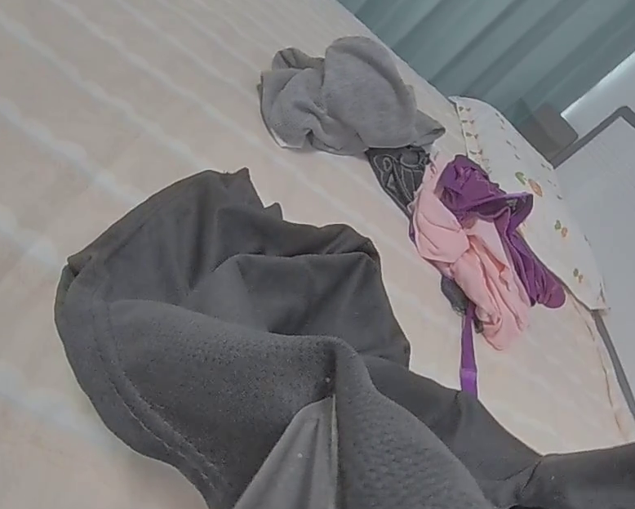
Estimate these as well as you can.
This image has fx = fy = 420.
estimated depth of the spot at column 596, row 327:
87.6cm
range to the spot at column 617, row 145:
113.5cm
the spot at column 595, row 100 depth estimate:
140.0cm
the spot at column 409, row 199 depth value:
57.7cm
